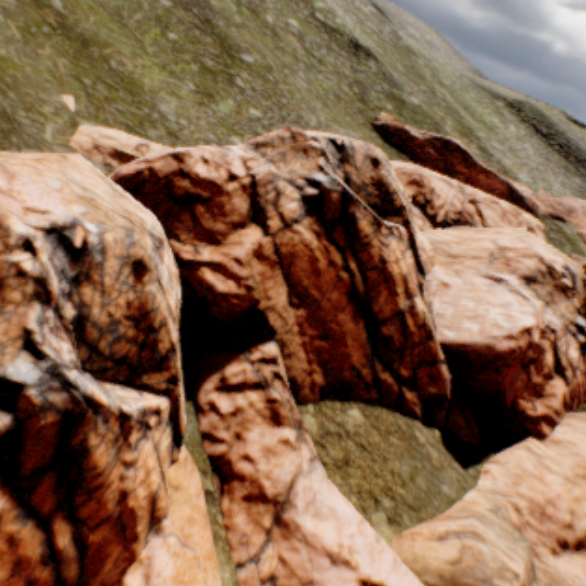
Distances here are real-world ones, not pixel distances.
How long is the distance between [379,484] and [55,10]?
28048mm

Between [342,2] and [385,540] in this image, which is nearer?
[385,540]

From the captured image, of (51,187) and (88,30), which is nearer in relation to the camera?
(51,187)

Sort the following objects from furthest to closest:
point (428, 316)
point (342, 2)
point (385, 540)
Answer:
point (342, 2)
point (428, 316)
point (385, 540)

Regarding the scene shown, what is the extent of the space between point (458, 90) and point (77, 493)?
72.8 metres

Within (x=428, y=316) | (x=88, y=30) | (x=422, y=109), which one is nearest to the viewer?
(x=428, y=316)

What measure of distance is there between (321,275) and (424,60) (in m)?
59.9

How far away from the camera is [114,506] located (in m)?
14.1

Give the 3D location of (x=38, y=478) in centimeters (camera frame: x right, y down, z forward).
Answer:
(-508, 361, 1203)

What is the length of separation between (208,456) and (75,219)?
9.07 meters

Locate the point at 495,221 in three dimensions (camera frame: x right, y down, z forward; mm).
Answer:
(14976, -5638, 45368)

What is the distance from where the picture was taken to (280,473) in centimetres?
1940

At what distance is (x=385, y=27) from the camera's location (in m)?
72.1

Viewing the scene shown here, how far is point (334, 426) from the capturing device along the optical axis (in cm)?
2360

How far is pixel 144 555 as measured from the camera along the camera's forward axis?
52.0 feet

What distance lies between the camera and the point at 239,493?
62.0 feet

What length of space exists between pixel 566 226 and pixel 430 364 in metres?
38.4

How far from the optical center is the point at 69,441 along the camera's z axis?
12294mm

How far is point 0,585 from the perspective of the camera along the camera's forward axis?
11652mm

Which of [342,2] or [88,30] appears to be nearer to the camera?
[88,30]

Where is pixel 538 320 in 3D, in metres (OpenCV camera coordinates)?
(12.10, 1.12, 31.00)

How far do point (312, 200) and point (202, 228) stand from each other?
4.80 metres

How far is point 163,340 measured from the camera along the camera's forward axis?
1629 cm
